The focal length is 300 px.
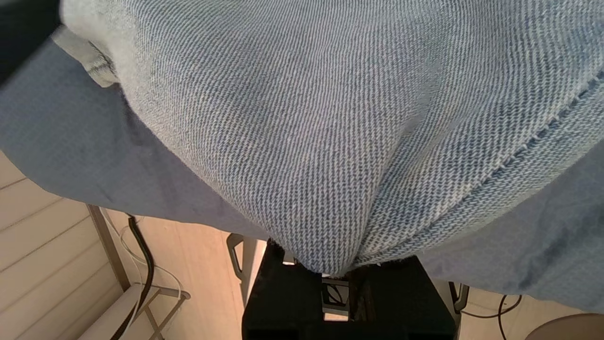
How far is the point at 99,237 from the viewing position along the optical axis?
1333 millimetres

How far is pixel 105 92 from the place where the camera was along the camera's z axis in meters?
0.234

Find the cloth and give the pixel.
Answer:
(306, 118)

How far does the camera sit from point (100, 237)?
1337 millimetres
